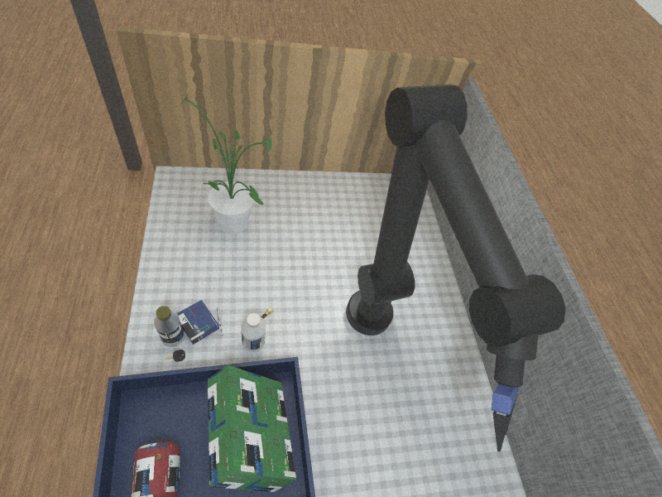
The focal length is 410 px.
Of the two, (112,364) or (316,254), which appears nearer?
(316,254)

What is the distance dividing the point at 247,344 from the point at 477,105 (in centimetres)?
86.9

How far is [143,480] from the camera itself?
758 mm

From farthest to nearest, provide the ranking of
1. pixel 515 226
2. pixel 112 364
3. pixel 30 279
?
pixel 30 279, pixel 112 364, pixel 515 226

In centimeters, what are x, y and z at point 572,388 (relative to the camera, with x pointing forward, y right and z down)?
(78.9, 46.5, 26.9)

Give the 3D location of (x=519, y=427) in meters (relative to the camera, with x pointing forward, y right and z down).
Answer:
(0.946, 0.435, 0.412)

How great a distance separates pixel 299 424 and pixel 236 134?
2.352 ft

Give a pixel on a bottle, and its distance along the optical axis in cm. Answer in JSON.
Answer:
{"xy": [169, 326], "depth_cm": 90.9}

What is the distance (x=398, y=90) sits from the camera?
670mm

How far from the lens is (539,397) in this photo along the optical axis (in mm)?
877

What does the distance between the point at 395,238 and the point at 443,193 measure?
19.2cm

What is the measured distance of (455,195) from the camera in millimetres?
651

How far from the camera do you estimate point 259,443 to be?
29.98 inches

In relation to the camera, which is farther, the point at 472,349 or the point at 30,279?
the point at 30,279

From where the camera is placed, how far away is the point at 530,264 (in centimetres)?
90.7

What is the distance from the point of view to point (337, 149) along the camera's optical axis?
1.332 meters

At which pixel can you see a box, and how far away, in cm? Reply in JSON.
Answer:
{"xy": [198, 321], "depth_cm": 100.4}

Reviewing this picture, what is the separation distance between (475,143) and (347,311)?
1.893 feet

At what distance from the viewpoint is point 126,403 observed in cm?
89.9
